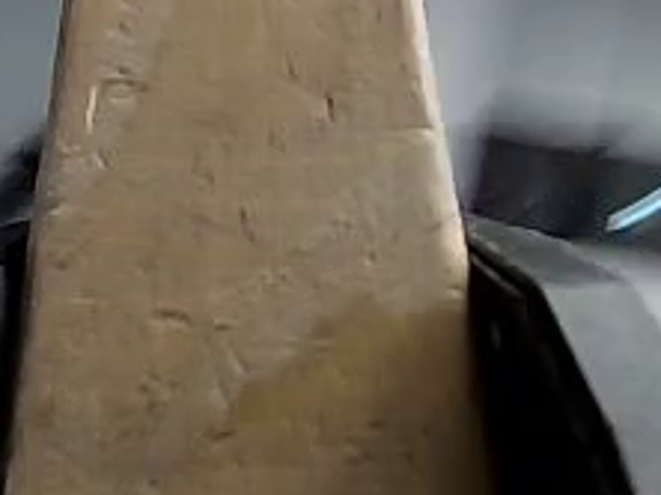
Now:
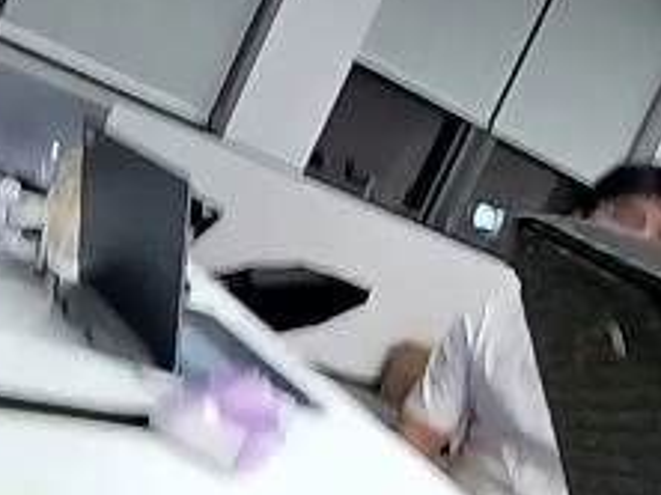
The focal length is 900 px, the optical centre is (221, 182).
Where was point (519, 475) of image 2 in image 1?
out of view
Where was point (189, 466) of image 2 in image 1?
out of view
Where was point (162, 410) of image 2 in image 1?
out of view
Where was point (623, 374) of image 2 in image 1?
on the gripper
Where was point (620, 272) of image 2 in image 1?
on the gripper
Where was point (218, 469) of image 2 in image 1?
out of view
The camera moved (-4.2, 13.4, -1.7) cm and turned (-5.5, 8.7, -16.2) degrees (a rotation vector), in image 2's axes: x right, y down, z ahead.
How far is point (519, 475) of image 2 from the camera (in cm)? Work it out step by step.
In image 1: out of view, so can't triangulate
Estimated depth ≈ 142.6 cm
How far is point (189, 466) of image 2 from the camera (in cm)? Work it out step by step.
In image 1: out of view, so can't triangulate
Estimated depth ≈ 79.5 cm
